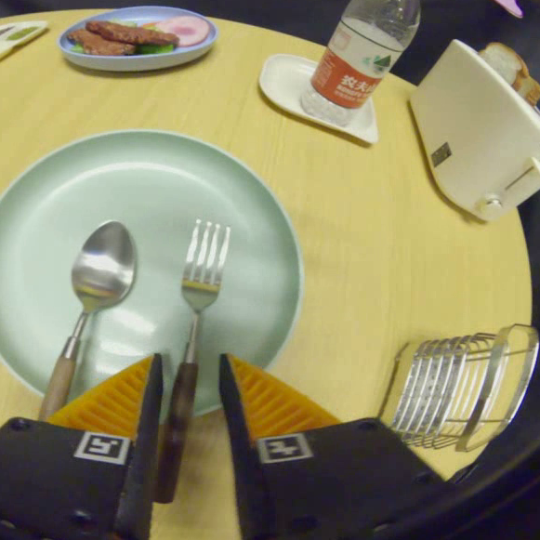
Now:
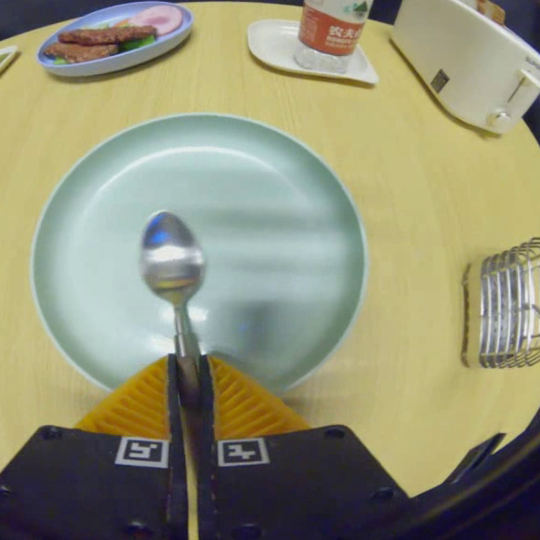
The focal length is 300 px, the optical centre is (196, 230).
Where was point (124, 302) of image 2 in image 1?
[49, 297]
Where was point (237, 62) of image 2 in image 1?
[242, 91]
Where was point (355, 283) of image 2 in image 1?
[275, 335]
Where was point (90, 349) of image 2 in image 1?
[6, 333]
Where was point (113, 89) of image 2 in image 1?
[116, 90]
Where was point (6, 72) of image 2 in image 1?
[28, 45]
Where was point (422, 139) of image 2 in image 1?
[400, 208]
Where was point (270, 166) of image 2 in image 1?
[231, 204]
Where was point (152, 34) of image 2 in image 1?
[172, 44]
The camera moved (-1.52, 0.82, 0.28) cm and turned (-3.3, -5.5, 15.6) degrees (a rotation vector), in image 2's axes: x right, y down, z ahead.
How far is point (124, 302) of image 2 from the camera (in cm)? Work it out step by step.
Same point in image 1: (49, 297)
Lens distortion: too large to triangulate
Estimated depth ≈ 16.6 cm
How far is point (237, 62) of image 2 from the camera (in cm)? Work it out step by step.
Same point in image 1: (242, 91)
Lens distortion: too large to triangulate
Estimated depth ≈ 26.8 cm
